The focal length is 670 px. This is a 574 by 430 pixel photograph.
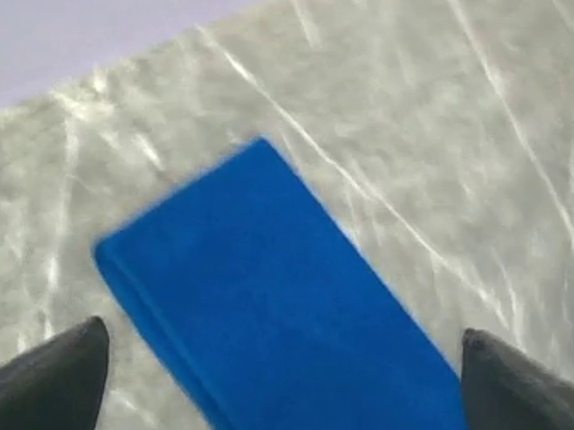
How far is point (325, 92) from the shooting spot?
529 mm

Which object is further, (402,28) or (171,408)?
(402,28)

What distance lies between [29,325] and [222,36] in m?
0.26

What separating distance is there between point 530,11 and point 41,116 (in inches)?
17.29

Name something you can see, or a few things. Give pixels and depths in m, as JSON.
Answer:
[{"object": "royal blue towel", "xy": [311, 377], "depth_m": 0.433}]

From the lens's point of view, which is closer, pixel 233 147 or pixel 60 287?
pixel 60 287

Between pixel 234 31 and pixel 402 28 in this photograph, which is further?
pixel 402 28

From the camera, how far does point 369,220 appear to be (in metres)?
0.49

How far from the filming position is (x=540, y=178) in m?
0.55

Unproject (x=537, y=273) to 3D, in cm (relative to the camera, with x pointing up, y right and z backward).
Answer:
(-4.6, 19.5, -51.2)

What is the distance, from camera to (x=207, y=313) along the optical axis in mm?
434

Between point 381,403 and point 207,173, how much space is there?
0.20 metres

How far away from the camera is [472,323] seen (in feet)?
1.58

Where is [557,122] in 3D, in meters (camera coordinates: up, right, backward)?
(0.081, 0.236, -0.579)

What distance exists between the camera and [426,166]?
0.53m

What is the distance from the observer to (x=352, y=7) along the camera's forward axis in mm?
569

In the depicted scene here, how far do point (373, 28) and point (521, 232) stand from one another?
20.9 cm

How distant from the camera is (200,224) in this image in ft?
1.50
